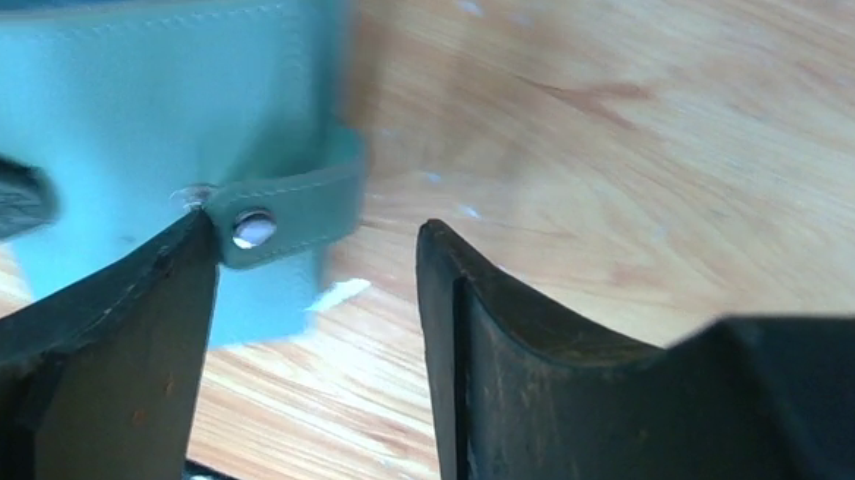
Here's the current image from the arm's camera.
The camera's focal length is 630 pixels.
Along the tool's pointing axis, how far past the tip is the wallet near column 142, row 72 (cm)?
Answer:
Still 1.1 centimeters.
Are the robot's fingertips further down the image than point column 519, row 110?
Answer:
Yes.
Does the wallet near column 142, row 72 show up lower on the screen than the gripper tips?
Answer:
No.
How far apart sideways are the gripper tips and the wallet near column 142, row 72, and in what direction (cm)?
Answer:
3.4 centimeters to the left or so.
